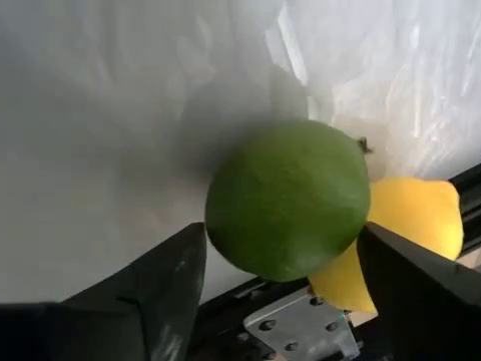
Sweeping the yellow fruit at <413, 231> closer to the round green fruit at <288, 199>: fingers go on which side of the yellow fruit at <413, 231>, left or right, in the camera view?
Right.
Looking through the camera, which side of the yellow fruit at <413, 231> does the round green fruit at <288, 199> not sit on, right or left?
Right.
